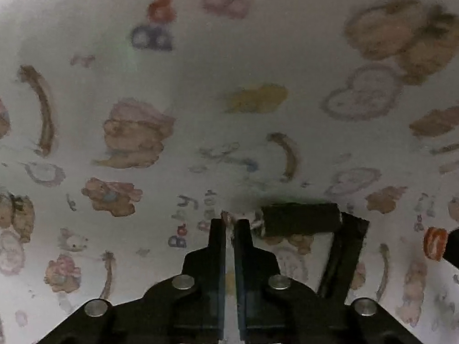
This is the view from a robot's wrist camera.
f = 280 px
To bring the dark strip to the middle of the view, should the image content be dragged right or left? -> left
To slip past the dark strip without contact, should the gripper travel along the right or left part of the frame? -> left
